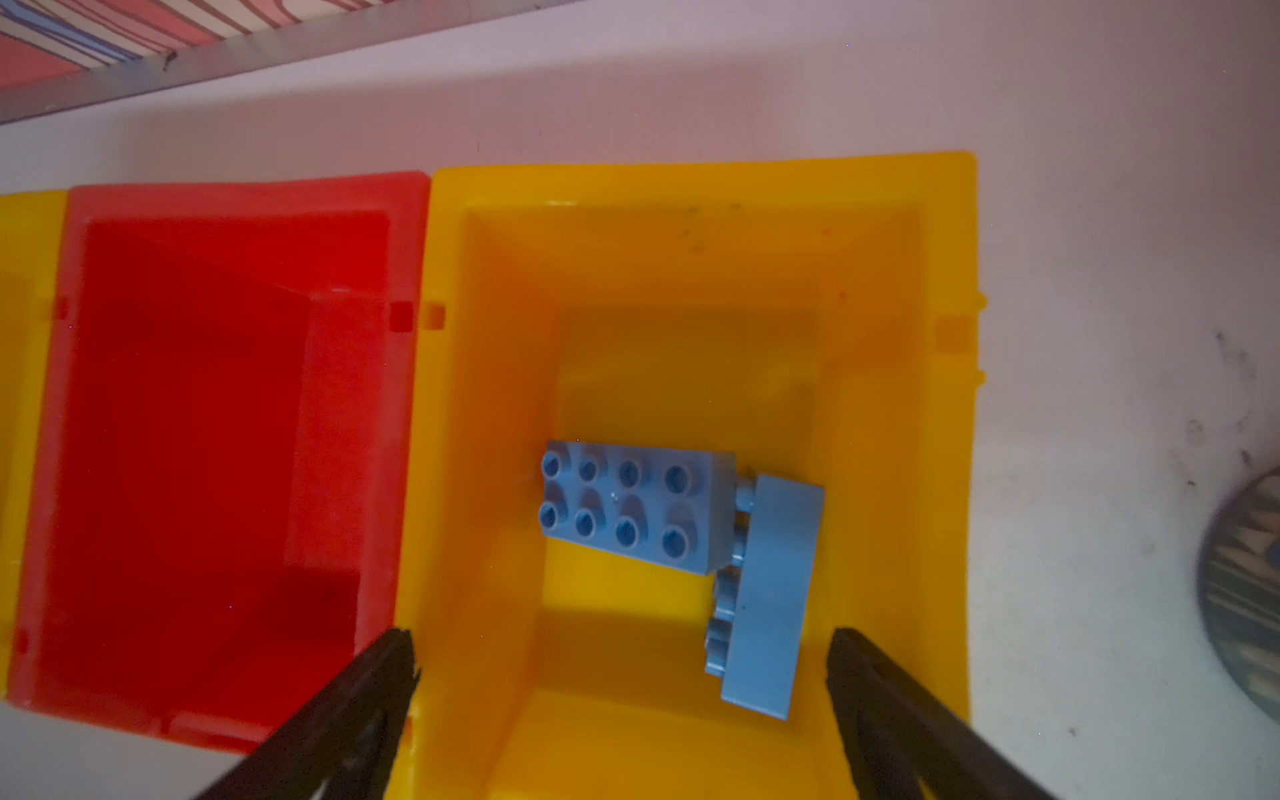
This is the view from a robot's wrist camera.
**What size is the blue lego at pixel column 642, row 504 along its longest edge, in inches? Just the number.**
2.4

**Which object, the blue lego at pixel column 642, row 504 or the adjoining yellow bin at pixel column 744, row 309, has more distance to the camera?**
adjoining yellow bin

